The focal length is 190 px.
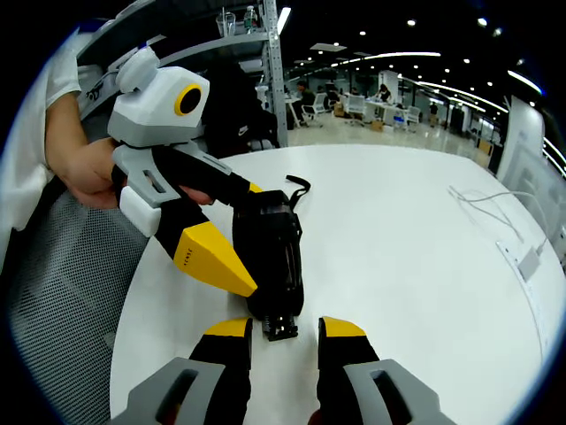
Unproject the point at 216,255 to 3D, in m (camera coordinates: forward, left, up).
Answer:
(0.089, 0.034, -0.015)

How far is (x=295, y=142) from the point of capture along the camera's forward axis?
267.1 cm

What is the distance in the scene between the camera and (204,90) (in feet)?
0.330

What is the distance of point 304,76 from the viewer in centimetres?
406.2

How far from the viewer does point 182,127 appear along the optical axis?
0.112 metres

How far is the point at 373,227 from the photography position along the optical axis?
8.82 inches

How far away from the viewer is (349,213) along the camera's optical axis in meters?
0.246

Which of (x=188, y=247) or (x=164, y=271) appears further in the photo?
(x=164, y=271)

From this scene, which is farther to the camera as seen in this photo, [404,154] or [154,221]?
[404,154]

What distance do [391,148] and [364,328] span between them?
1.756 ft

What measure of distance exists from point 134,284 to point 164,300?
2.40 inches

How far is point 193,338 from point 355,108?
4591 mm

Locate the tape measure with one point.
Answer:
[276, 249]

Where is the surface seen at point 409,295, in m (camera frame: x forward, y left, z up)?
(0.148, -0.125, -0.070)

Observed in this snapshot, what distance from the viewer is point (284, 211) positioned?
0.424ft

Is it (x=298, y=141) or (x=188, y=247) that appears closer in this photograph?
(x=188, y=247)

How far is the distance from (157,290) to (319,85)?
5805 mm

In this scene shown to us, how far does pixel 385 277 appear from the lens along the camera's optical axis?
16.8 centimetres
